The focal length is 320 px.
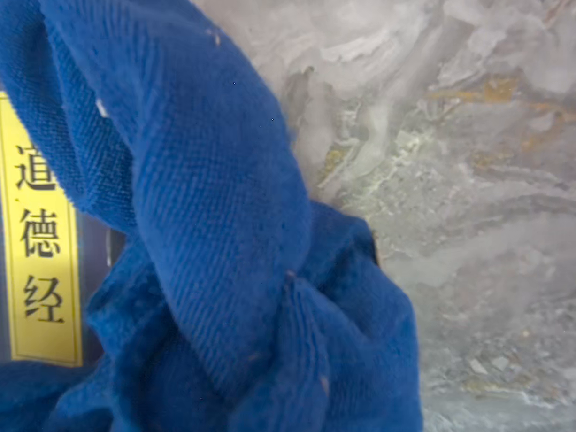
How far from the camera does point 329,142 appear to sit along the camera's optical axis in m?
0.114

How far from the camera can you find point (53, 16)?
59 mm

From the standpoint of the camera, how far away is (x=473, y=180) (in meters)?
0.118

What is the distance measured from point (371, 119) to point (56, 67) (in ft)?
0.315

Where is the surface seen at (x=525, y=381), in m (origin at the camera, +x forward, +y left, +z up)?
(0.126, -0.079, -0.051)

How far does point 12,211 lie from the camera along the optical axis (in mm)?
103

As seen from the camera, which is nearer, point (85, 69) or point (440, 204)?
point (85, 69)

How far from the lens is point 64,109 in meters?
0.067

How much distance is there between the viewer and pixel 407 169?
0.116 meters

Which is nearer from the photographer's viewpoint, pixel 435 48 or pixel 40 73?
pixel 40 73

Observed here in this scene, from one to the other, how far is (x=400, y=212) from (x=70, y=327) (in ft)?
0.413

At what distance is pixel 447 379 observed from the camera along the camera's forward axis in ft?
0.411

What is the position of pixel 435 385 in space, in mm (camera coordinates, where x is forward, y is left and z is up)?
(125, -50, -55)

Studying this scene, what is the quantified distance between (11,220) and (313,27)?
12.9 centimetres

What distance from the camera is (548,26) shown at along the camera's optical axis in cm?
11.3

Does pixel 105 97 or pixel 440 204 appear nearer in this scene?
pixel 105 97

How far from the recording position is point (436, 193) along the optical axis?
118 mm

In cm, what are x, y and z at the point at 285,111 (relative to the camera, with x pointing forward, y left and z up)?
(11.3, 0.1, 3.5)

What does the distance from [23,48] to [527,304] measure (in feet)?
0.551

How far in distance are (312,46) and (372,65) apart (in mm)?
21

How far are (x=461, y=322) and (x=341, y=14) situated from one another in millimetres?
107
